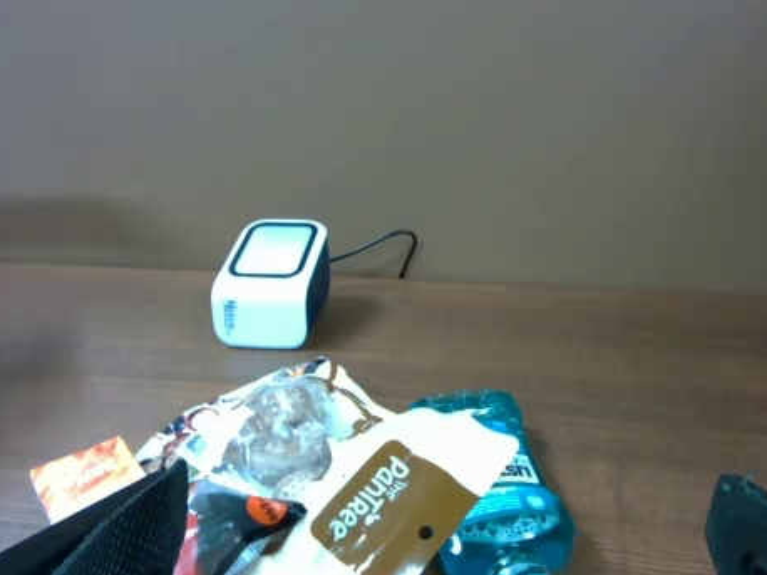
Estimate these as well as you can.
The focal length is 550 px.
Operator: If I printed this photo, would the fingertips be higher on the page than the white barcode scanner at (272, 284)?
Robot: No
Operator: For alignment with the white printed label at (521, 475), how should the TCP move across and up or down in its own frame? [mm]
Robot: Right: 41 millimetres and down: 145 millimetres
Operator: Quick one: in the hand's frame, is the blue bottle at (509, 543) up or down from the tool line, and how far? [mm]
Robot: Down: 151 millimetres
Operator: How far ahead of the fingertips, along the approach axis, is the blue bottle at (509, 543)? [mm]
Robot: Around 123 millimetres
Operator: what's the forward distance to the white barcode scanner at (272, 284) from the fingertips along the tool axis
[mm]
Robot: Around 373 millimetres
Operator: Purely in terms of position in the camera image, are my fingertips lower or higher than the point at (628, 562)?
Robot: Higher
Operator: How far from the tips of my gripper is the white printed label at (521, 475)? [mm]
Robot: Around 223 millimetres
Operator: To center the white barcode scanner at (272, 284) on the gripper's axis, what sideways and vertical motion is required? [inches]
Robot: Left: 6.2 inches and down: 4.6 inches
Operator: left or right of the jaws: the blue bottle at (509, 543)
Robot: Right
